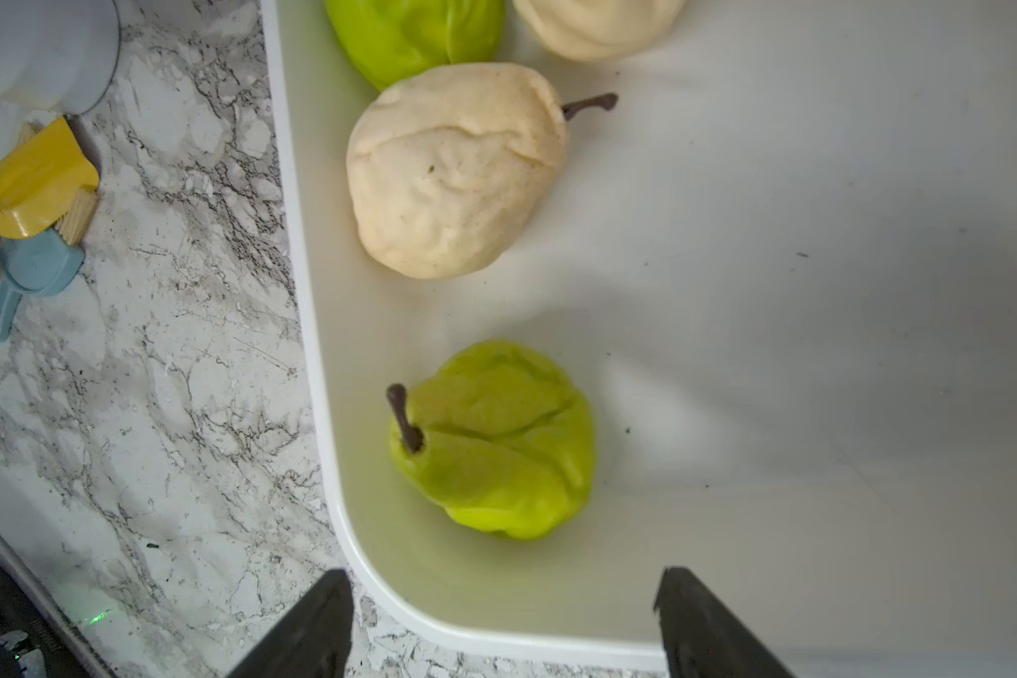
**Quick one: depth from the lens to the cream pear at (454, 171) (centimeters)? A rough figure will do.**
Roughly 13 centimeters from the viewpoint.

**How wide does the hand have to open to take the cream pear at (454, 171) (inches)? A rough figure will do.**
Just about 3 inches.

